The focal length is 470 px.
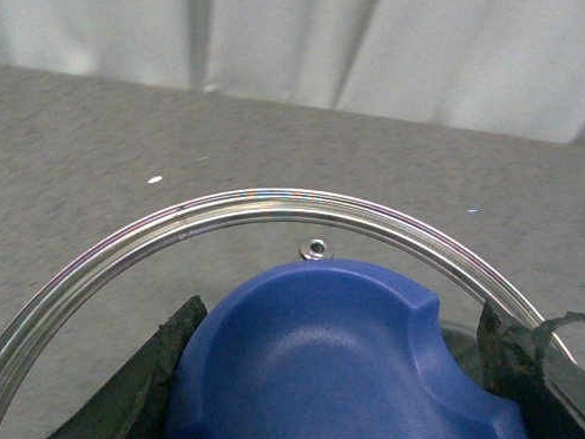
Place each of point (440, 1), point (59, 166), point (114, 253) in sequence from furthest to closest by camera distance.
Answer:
point (440, 1), point (59, 166), point (114, 253)

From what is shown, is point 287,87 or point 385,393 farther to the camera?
point 287,87

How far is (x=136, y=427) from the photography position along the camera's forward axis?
66 mm

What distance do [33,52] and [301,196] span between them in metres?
0.37

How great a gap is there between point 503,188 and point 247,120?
23.5 centimetres

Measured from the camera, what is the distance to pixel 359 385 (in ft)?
0.27

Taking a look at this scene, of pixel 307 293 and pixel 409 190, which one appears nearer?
pixel 307 293

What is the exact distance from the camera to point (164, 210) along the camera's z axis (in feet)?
0.46

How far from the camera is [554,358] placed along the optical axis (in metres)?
0.08

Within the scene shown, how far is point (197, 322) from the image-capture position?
0.09 m

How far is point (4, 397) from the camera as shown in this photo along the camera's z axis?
4.45 inches

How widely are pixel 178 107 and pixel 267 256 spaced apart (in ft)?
0.58

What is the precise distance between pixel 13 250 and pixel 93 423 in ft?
0.88

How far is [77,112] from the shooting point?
37.9cm

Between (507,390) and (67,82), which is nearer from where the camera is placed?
(507,390)

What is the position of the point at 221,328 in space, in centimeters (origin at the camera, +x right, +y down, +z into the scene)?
(-1.2, 1.8, 7.9)

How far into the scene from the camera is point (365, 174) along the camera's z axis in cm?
39.6

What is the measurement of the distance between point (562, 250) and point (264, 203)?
0.33 m

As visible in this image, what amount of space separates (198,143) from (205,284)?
0.13 metres

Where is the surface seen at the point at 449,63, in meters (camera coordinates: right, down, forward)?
(0.136, -0.135, 0.409)

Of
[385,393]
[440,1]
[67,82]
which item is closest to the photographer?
[385,393]

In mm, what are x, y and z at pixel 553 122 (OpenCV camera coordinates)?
(258, -96, 464)

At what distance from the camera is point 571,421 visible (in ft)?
0.23
